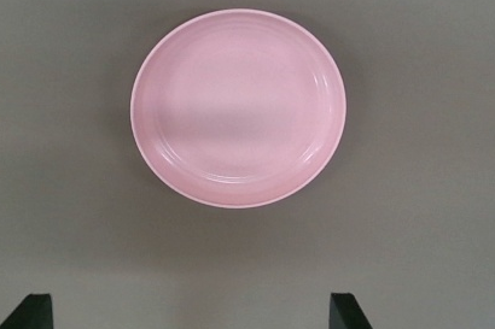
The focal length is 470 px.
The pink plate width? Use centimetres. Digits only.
19.5
